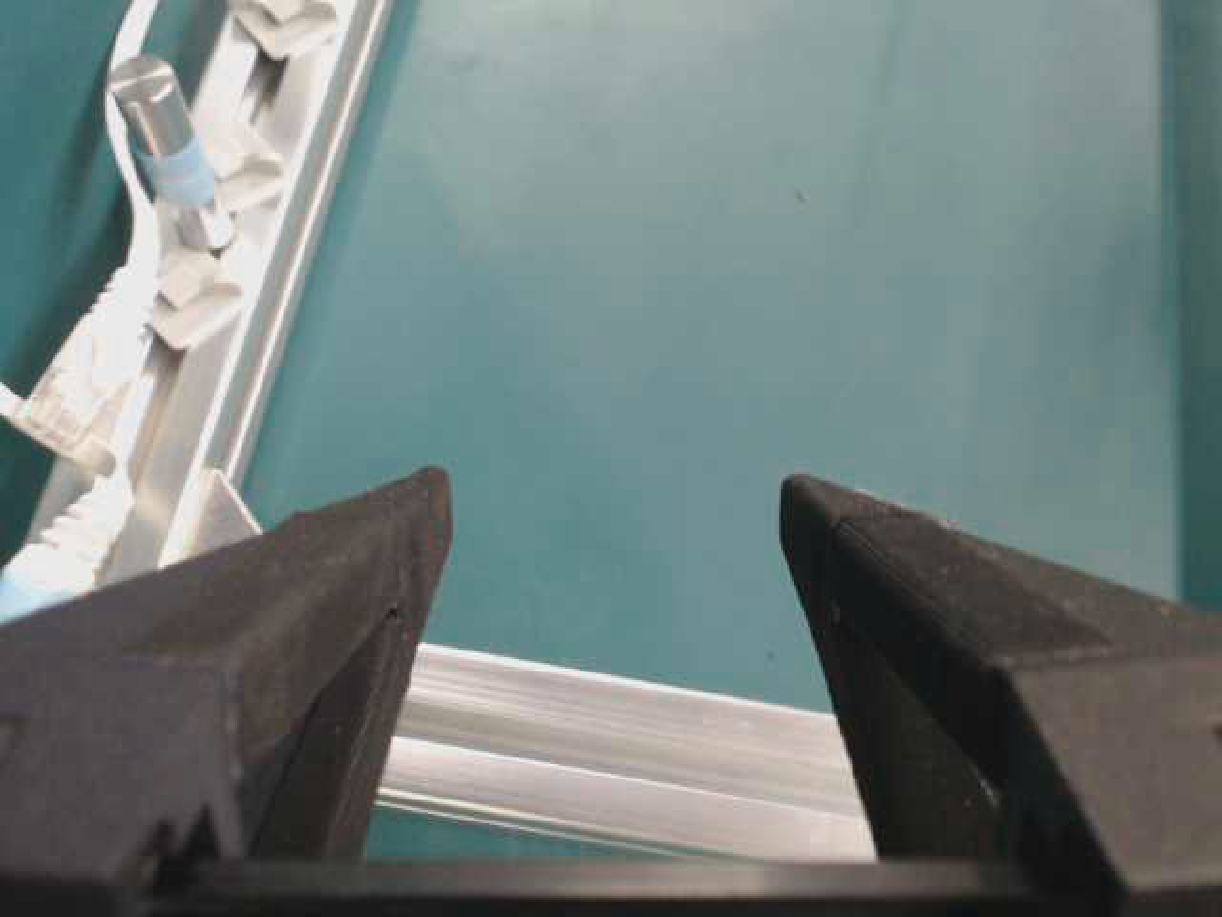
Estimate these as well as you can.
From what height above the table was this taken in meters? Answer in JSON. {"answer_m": 0.262}
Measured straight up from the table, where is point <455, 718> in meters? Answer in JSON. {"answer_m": 0.028}
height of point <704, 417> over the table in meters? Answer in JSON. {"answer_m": 0.000}
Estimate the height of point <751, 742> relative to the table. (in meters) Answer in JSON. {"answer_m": 0.029}
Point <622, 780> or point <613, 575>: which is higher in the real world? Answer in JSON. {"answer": "point <622, 780>"}
